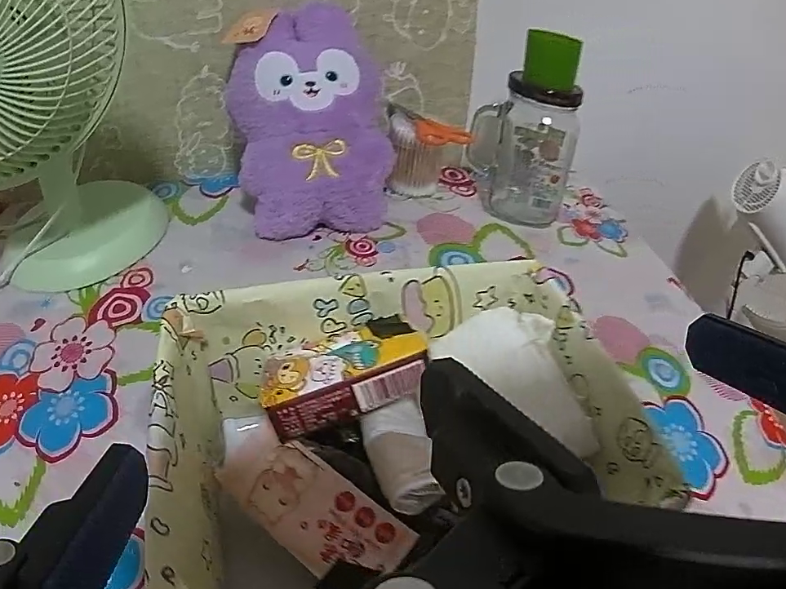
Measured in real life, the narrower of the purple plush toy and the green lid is the green lid.
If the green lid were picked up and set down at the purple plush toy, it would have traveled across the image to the left.
